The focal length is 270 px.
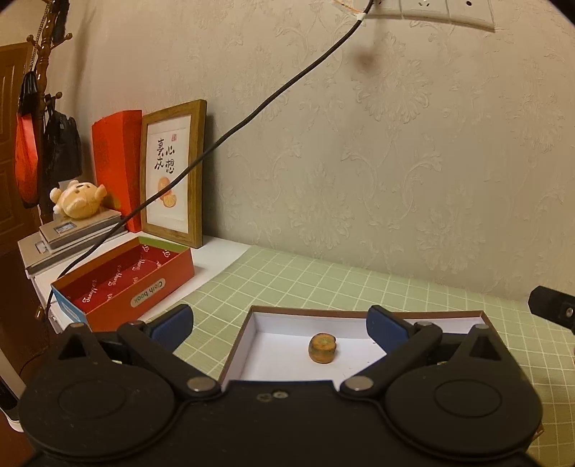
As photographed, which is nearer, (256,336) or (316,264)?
(256,336)

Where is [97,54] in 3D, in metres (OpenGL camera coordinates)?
(-0.786, 0.802, -0.706)

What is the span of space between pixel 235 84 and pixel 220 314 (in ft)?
1.534

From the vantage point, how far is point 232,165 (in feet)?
1.916

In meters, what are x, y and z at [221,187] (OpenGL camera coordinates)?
(-0.145, 0.135, -0.622)

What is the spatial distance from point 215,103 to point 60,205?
0.593 metres

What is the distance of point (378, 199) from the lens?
45.9cm

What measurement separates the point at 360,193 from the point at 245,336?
32.3cm

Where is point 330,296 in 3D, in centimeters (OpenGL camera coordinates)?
(7.7, -8.5, -41.8)

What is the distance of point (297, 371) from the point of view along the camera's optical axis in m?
0.286

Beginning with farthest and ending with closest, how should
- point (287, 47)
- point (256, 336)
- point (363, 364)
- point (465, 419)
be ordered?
point (287, 47)
point (256, 336)
point (363, 364)
point (465, 419)

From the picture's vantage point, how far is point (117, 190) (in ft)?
2.271

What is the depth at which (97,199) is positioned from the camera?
0.671 metres

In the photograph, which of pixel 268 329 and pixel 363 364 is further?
pixel 268 329

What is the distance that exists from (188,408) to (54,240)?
76.4 centimetres

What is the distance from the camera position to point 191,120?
53.2cm

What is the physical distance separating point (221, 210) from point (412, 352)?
617mm

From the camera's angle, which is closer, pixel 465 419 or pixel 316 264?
pixel 465 419

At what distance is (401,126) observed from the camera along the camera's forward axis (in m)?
0.390

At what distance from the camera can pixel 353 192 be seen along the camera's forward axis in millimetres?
477

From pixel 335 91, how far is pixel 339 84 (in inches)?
0.58

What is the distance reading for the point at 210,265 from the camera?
53.3cm

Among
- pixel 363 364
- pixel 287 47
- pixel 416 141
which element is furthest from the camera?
pixel 287 47
